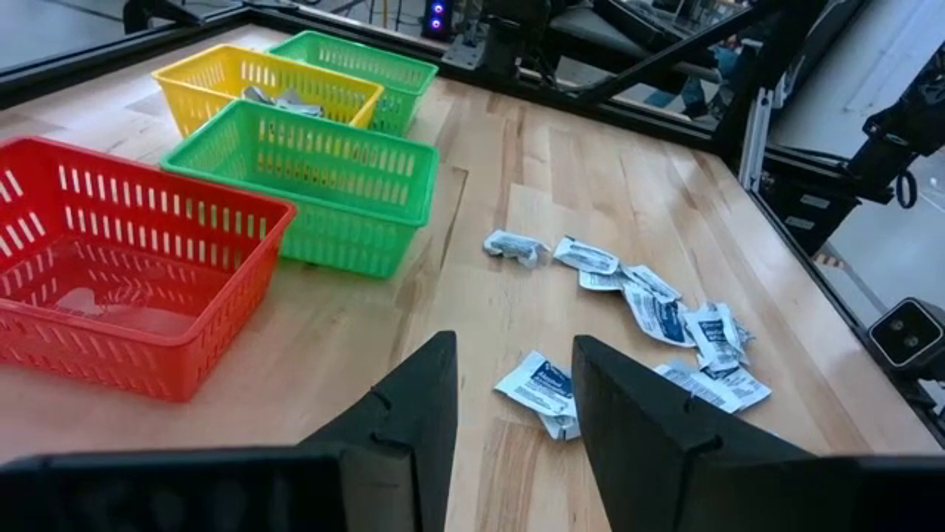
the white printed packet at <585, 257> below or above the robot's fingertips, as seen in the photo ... above
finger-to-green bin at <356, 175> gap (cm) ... 31.1
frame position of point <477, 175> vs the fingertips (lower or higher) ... higher
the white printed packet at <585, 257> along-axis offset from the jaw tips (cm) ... 29.0
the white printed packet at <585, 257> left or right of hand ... right
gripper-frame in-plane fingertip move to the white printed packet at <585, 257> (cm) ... right 8.1 / down 7.3
